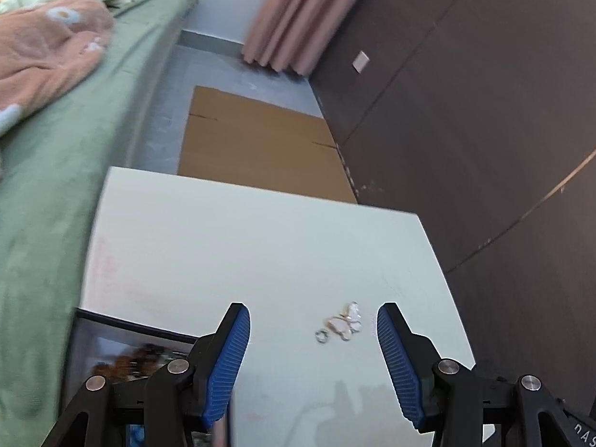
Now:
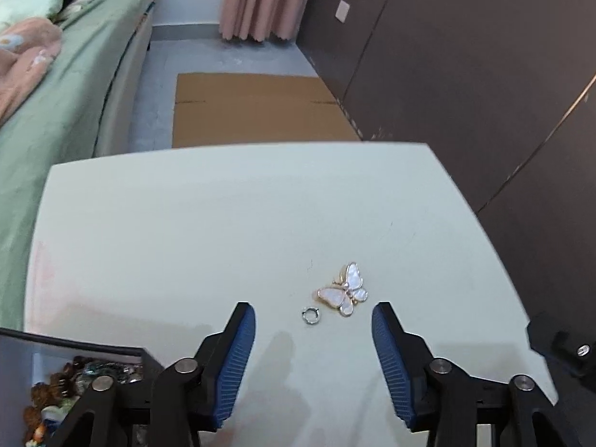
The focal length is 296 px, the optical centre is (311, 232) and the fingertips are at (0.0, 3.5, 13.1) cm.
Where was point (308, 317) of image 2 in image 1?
[320, 337]
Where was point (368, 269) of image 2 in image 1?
[363, 309]
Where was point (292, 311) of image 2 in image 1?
[309, 332]
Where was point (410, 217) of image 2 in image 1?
[396, 274]
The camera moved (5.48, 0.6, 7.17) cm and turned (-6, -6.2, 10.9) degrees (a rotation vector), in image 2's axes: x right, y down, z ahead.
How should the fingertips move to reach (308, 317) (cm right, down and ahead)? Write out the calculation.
Match in image 1: (320, 337)
Lens distortion: small
Without the rotation = (320, 337) rotated by (6, 6.2, -10.9) degrees = (368, 298)
Shift in x = 368 − 308 = 60 px
Pixels from centre = 368 − 311 = 57 px
Depth = (focal length × move right − pixels from centre × move ahead) / shift = (296 × 5.48 − 57 × 7.17) / 60 = (1622.08 − 408.69) / 60 = 1213.39 / 60 = 20.2 cm
Right of the camera ≈ -0.2 cm
Down from the camera ≈ 6.0 cm
Offset = (right, down, depth) − fingertips = (-0.2, 6.0, 20.2) − (0.0, 3.5, 13.1) = (-0.2, 2.5, 7.1) cm
Between the fingers? no
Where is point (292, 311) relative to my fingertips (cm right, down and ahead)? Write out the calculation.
Match in image 1: (309, 332)
Lens distortion: small
Without the rotation = (309, 332) rotated by (6, 6.2, -10.9) degrees = (356, 295)
Shift in x = 356 − 292 = 64 px
Pixels from centre = 356 − 311 = 45 px
Depth = (focal length × move right − pixels from centre × move ahead) / shift = (296 × 5.48 − 45 × 7.17) / 64 = (1622.08 − 322.65) / 64 = 1299.43 / 64 = 20.3 cm
Right of the camera ≈ -1.3 cm
Down from the camera ≈ 5.6 cm
Offset = (right, down, depth) − fingertips = (-1.3, 5.6, 20.3) − (0.0, 3.5, 13.1) = (-1.3, 2.1, 7.2) cm
Between the fingers? no
